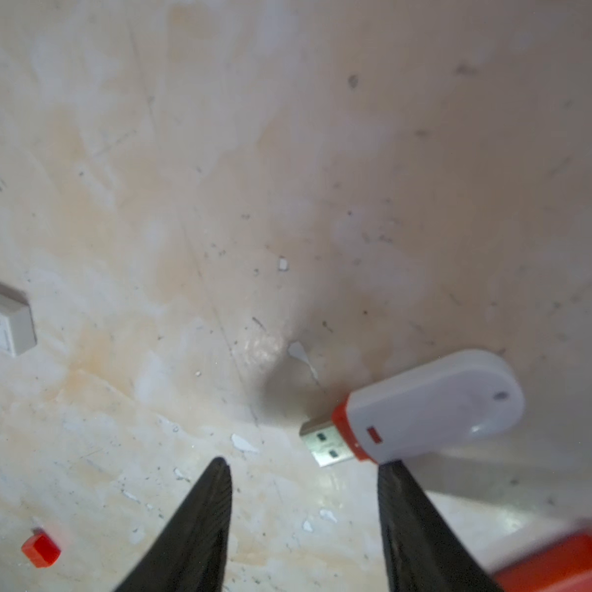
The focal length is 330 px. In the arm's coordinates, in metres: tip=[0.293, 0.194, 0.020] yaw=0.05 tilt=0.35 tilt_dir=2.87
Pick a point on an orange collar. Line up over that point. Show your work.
Orange collar: at (348, 433)
Going straight down, the gripper lands at: (315, 449)
Offset right in the image ≈ 0.011 m
Offset up in the image ≈ 0.012 m
Image right, in the arm's axes = (cos(yaw), sin(yaw)) = (cos(0.05), sin(0.05)) = (0.999, 0.050)
Image up, in the arm's axes = (-sin(yaw), cos(yaw)) = (-0.050, 0.999)
Move = offset right · image right + offset up · image up = 0.011 · (0.999, 0.050) + 0.012 · (-0.050, 0.999) = (0.010, 0.013) m
Target = tip + move = (0.293, 0.194) + (0.010, 0.013) = (0.303, 0.207) m
Distance to move = √(0.010² + 0.013²) = 0.016 m
Lined up before moving (within 0.02 m)? 0.016 < 0.02, so yes
